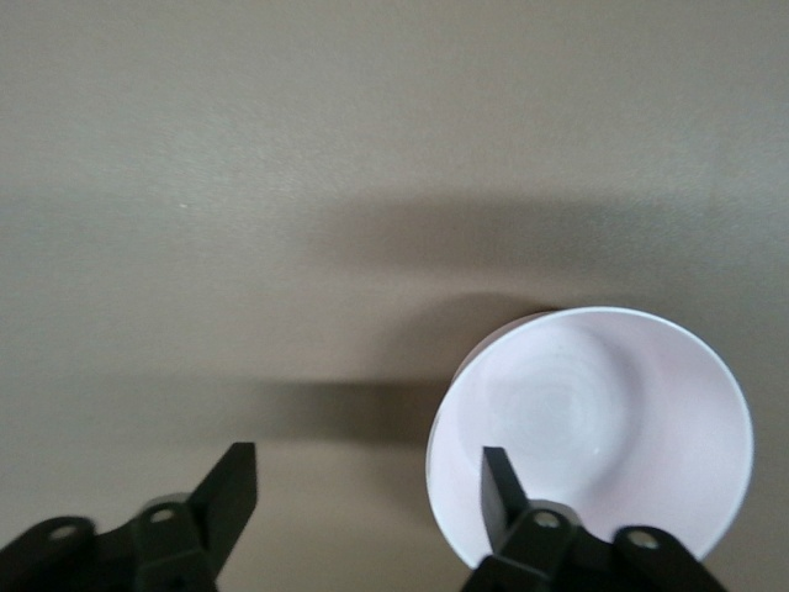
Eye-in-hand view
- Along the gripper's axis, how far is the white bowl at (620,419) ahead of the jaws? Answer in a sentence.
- The fingertips would come level with the white bowl at (620,419) after a forward move of 0.058 m.
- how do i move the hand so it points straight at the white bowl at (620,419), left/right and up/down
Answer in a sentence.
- For the TCP to aim directly at the white bowl at (620,419), the required in-plane correction is 0.114 m to the right and 0.002 m up.
